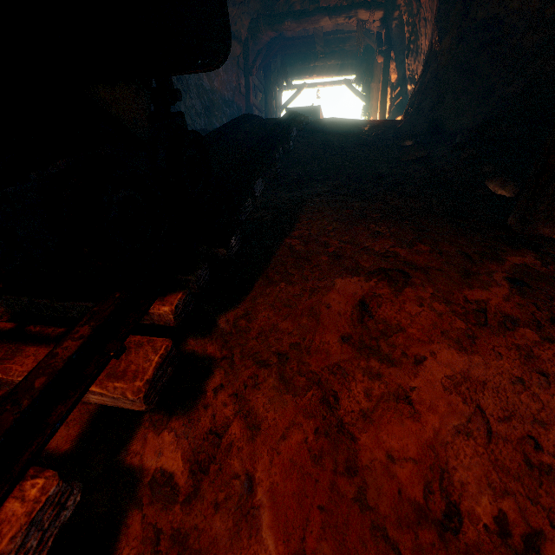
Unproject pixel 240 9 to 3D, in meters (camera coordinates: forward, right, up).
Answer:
(7.77, -1.03, 7.49)

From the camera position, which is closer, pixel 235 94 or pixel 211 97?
pixel 211 97

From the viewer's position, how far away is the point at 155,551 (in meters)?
0.76

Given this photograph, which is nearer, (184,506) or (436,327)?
(184,506)

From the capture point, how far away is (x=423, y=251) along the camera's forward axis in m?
1.44

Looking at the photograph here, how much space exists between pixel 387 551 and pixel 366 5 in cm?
1063

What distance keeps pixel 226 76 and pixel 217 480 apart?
10320 millimetres

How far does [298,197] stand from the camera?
252 cm

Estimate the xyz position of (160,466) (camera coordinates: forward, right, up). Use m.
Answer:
(0.90, -0.38, -0.61)

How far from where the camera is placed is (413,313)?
1.14 m

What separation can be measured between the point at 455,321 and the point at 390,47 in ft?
31.9

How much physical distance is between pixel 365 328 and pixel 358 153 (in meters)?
2.99

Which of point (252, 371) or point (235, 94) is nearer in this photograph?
point (252, 371)

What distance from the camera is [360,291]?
1.28 meters

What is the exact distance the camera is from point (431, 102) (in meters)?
3.96

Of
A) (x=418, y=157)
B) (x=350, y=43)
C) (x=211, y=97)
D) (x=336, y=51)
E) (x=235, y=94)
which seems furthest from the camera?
(x=336, y=51)

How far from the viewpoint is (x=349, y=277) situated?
137 centimetres

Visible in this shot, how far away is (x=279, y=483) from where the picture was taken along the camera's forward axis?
2.73ft

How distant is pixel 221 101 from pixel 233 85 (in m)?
0.93

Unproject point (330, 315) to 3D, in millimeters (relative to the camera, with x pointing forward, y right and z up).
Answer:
(1247, 240, -170)

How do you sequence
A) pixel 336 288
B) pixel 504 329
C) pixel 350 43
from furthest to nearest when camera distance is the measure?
1. pixel 350 43
2. pixel 336 288
3. pixel 504 329

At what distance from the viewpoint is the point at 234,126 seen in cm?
384

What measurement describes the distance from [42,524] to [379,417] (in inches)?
35.4
